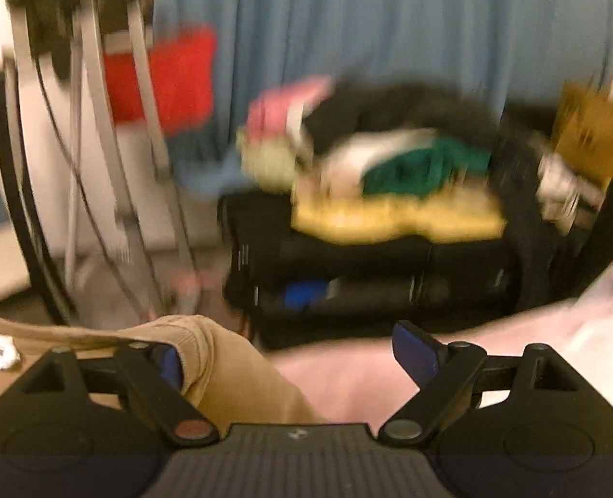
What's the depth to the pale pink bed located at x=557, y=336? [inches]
10.3
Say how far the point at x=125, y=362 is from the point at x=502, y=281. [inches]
31.2
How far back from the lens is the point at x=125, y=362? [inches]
3.0
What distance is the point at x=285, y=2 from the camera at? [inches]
27.2
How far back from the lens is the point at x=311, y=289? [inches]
25.9
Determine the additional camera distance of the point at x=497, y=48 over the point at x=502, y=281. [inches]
6.3
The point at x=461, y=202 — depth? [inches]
27.9
